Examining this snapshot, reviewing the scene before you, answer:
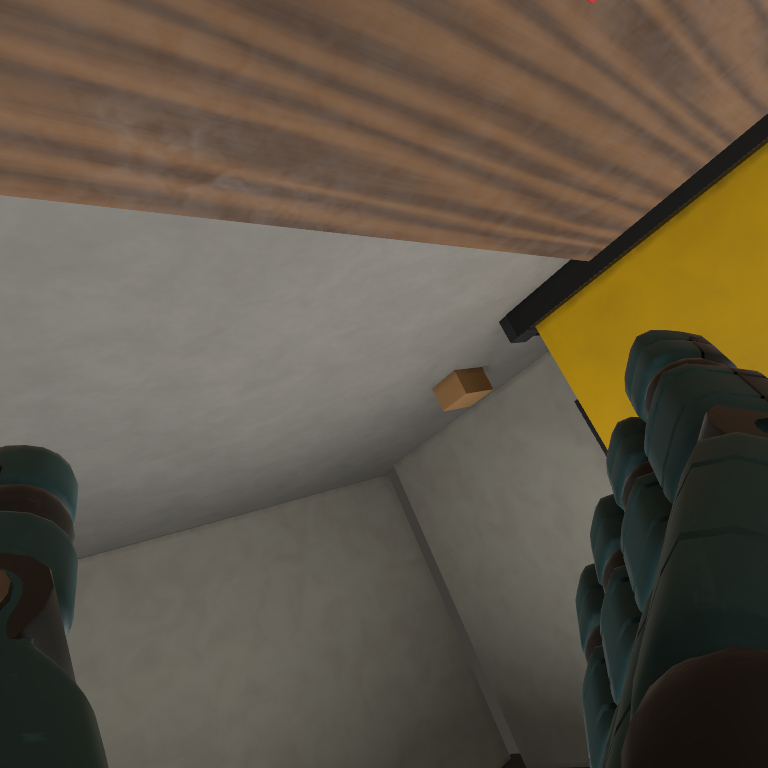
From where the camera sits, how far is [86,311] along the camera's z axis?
6.407ft

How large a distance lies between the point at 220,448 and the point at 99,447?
0.897m

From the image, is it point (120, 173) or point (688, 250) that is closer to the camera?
point (120, 173)

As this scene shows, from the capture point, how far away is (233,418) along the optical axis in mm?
3378

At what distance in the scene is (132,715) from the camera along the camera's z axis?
4411 millimetres

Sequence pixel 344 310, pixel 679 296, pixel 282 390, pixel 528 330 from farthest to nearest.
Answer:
pixel 528 330 → pixel 282 390 → pixel 679 296 → pixel 344 310

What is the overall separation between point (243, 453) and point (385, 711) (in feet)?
11.126

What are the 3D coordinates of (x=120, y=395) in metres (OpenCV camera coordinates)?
(-1.255, 0.055, 2.573)

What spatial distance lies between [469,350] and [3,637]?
13.251 ft

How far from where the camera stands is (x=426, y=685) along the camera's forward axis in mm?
5945

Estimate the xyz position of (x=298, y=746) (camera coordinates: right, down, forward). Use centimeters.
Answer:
(-78.4, 332.4, 495.4)

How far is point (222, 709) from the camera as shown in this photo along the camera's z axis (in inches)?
188.06

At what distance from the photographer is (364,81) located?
565 mm

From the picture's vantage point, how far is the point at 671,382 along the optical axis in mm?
119

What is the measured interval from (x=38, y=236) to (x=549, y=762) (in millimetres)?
6279

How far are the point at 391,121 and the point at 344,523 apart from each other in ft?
20.160

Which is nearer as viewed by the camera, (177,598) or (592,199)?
(592,199)

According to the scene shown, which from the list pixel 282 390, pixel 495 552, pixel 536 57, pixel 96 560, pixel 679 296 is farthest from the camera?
pixel 495 552

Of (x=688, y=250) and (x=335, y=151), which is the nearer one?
(x=335, y=151)

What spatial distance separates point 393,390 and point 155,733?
3.435m

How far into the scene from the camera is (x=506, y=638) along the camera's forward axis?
5.661m

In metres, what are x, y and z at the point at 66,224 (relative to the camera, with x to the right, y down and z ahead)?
(-0.931, -0.468, 1.584)

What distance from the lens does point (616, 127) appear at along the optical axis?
2.698 ft
